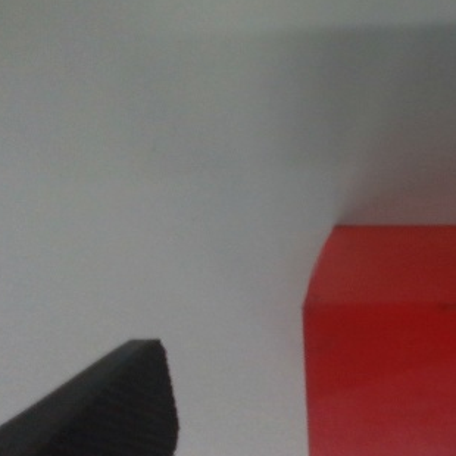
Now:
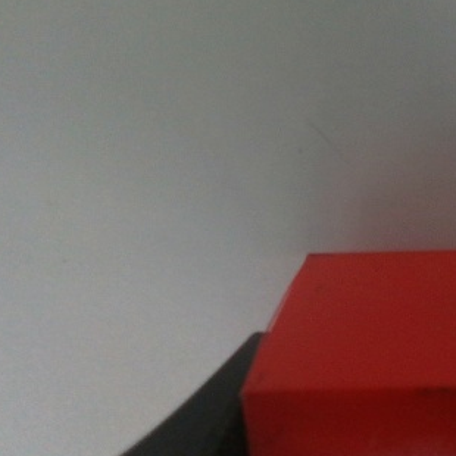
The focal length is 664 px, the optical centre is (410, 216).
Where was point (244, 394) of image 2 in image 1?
on the gripper
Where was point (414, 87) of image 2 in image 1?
out of view
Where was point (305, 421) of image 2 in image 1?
moved
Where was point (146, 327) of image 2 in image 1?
out of view
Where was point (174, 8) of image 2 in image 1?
out of view
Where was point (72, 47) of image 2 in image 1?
out of view
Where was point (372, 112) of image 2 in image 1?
out of view
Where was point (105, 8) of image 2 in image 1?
out of view
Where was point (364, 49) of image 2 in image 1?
out of view
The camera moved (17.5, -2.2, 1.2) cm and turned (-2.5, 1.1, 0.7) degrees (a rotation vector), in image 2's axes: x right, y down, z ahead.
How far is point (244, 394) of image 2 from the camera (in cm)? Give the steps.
Same point in image 1: it moves with the camera, so can't triangulate
Depth by eye ≈ 9.1 cm
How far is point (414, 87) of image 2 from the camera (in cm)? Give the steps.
Same point in image 1: out of view, so can't triangulate
Depth by eye ≈ 12.8 cm
